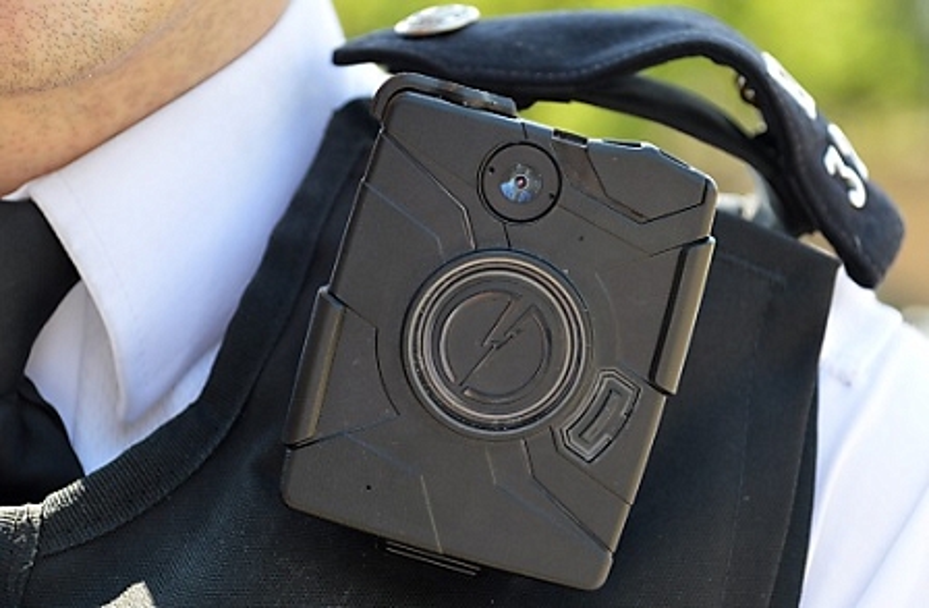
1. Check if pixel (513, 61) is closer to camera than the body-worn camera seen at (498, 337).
No.
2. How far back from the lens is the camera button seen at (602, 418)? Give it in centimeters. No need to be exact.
The camera is 48 centimeters from the camera button seen at (602, 418).
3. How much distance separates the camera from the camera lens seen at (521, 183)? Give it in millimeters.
About 478 millimeters from the camera.
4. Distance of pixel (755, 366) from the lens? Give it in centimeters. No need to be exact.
Its depth is about 54 centimeters.
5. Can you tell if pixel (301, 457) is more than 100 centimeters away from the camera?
No.
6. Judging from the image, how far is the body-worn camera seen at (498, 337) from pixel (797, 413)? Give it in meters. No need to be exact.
Looks like 0.09 meters.
